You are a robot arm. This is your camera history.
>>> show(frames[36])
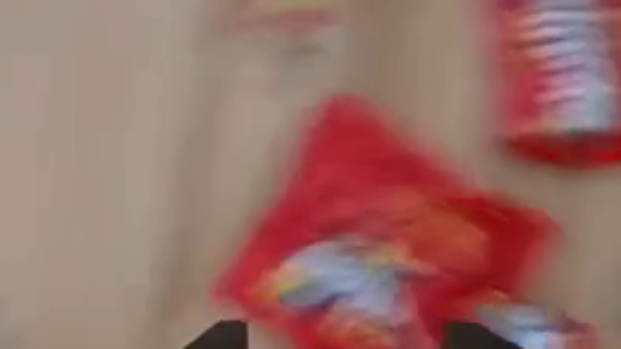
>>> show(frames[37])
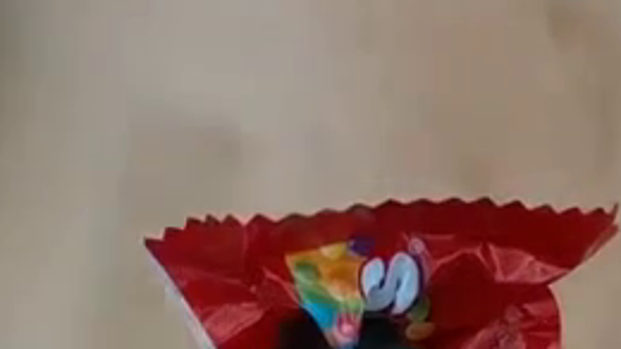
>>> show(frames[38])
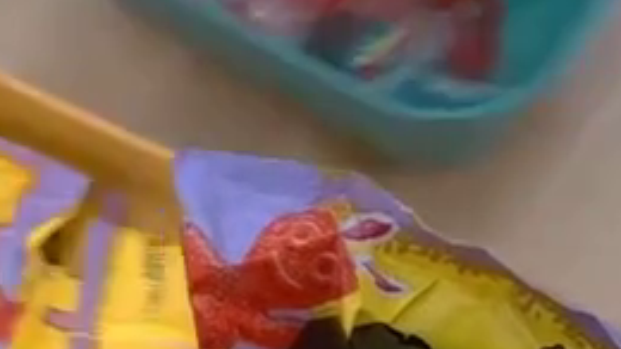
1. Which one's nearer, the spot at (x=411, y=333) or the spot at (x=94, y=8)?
Comparing the spot at (x=411, y=333) with the spot at (x=94, y=8), the nearer to the camera is the spot at (x=411, y=333).
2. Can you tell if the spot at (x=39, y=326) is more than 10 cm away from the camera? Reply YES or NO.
YES
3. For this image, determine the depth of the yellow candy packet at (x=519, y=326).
From the viewpoint of this photo, the yellow candy packet at (x=519, y=326) is 11.1 cm away.
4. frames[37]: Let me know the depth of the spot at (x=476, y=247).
The distance between the camera and the spot at (x=476, y=247) comes out to 10.5 cm.
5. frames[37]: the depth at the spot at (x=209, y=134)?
The spot at (x=209, y=134) appears at a camera distance of 29.2 cm.
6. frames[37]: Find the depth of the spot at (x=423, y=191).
In camera coordinates, the spot at (x=423, y=191) has a depth of 28.6 cm.
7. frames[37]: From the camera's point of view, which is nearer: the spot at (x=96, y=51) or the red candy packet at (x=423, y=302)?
Weighing the spot at (x=96, y=51) against the red candy packet at (x=423, y=302) for camera distance, the nearer is the red candy packet at (x=423, y=302).
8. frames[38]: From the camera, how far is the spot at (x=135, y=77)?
Along the camera's viewing axis, the spot at (x=135, y=77) is 30.9 cm out.
